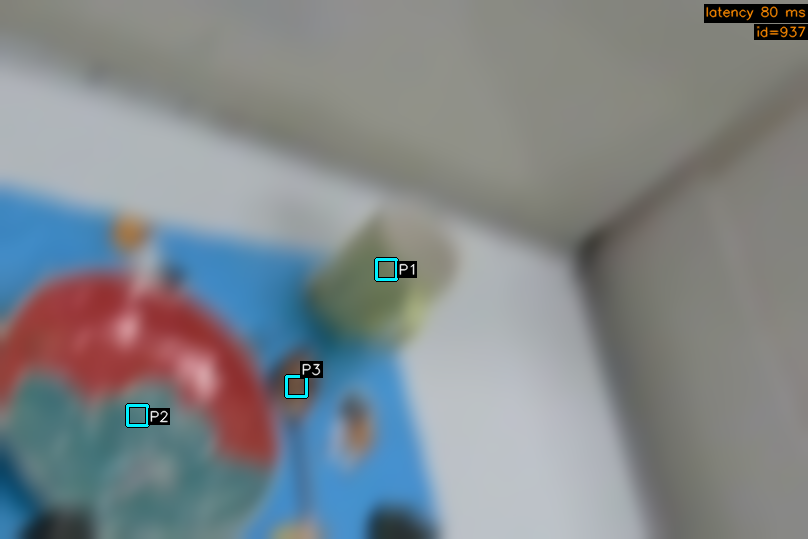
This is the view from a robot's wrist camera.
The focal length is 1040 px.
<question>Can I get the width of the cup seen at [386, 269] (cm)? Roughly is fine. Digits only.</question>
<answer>12</answer>
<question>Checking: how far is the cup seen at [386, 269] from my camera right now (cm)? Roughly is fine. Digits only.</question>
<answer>80</answer>
